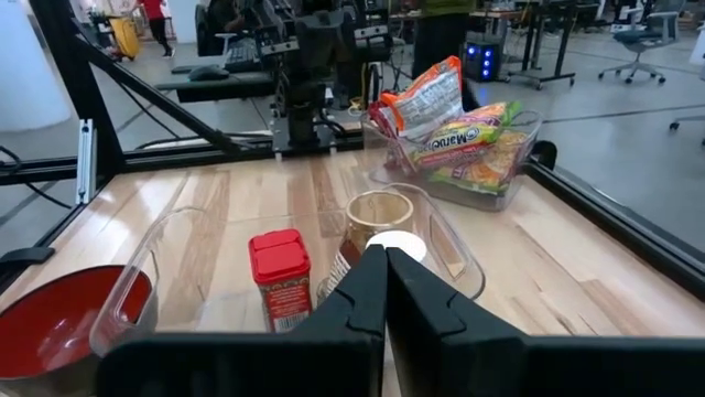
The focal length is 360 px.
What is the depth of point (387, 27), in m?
0.493
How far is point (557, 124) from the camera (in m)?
3.360
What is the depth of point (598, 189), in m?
2.297
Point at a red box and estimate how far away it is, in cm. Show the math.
Position in the image: (280, 263)
Edges: (259, 287), (309, 272)
Size in pixels = sqrt((309 - 259)^2 + (287 - 272)^2) = 52 px
True size: about 4.1 cm
Distance = focal length * true size / size in pixels = 360 * 4.1 / 52 = 28.4 cm
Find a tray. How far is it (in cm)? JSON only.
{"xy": [192, 254], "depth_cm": 45.2}
